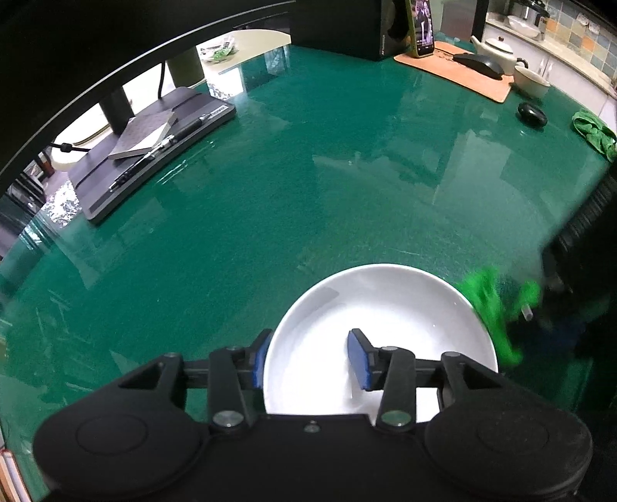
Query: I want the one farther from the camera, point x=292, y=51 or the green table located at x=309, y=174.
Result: Point x=292, y=51
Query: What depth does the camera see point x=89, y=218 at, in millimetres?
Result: 236mm
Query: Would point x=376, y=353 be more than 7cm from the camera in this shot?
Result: Yep
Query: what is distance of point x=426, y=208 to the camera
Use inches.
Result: 8.8in
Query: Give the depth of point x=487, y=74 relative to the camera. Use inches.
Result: 14.5in
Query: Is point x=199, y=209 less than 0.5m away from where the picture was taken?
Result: Yep
